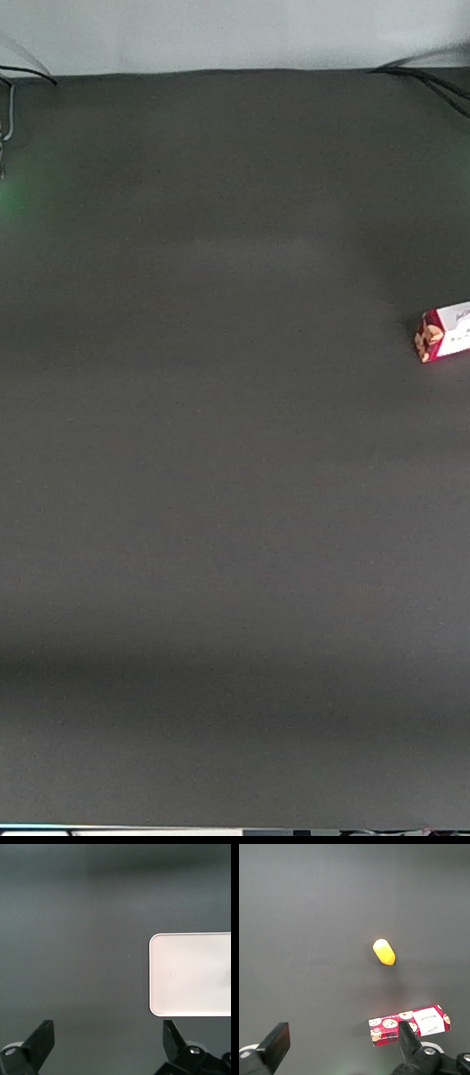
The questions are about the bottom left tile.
Q: What's the range from the camera to the tray at pixel (193, 979)?
A: Estimated at 59.2 cm.
Q: Camera distance of the spot at (185, 936)?
A: Roughly 58.3 cm from the viewpoint.
Q: So which is further, the spot at (53, 984) or the spot at (39, 1035)?
A: Farther: the spot at (53, 984)
Q: Find the depth of the spot at (216, 1049).
A: That's 60.6 cm.
Q: Find the depth of the spot at (50, 925).
A: 61.2 cm.
Q: The tray at pixel (193, 979) is how far from the spot at (50, 925)?
A: roughly 49.7 cm
Q: Along the viewing direction, how far away is the spot at (205, 906)?
A: It's about 57.1 cm away.
